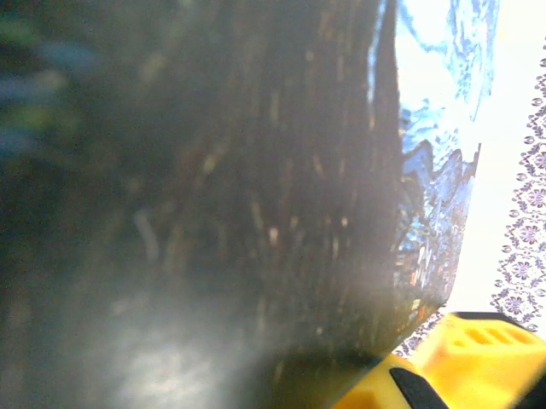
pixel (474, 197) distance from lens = 22.3 inches
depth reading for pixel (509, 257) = 21.5 inches
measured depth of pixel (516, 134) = 21.1 inches
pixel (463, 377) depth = 4.5 inches
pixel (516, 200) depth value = 21.2 inches
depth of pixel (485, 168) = 21.9 inches
